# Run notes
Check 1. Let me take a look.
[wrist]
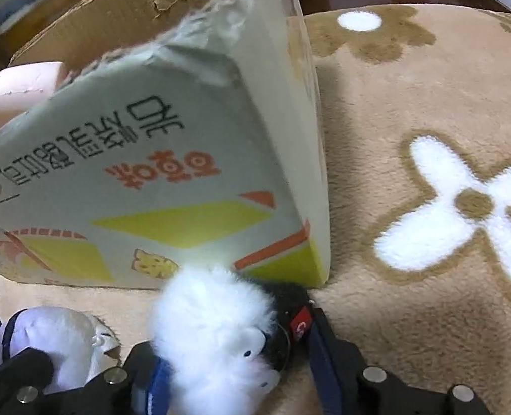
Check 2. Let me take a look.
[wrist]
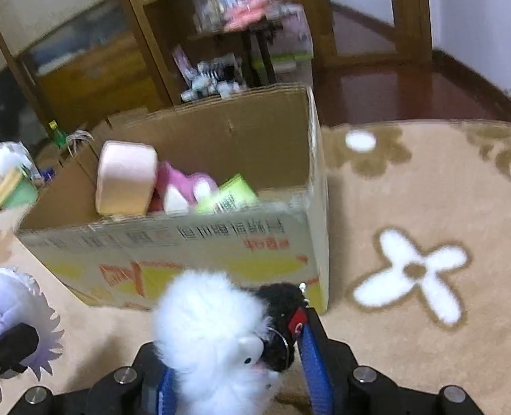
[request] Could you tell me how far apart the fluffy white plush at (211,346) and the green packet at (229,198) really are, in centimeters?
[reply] Around 14.7 cm.
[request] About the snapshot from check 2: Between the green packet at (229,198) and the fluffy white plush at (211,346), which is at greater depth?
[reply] The green packet.
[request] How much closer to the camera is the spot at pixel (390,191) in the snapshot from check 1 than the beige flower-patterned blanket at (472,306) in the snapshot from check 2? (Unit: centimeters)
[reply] 4.1 cm.
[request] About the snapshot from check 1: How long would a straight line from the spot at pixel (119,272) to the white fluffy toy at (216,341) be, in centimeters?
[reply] Around 6.1 cm.
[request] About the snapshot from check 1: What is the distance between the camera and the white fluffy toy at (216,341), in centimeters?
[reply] Around 8.7 cm.
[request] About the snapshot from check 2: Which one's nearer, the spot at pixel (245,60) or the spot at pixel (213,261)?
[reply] The spot at pixel (213,261).
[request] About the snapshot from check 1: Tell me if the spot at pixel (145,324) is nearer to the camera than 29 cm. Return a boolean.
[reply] True
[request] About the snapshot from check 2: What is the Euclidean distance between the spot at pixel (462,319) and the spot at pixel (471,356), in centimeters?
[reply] Around 2.8 cm.
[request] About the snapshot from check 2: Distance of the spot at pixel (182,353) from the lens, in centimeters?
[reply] Around 8.1 cm.
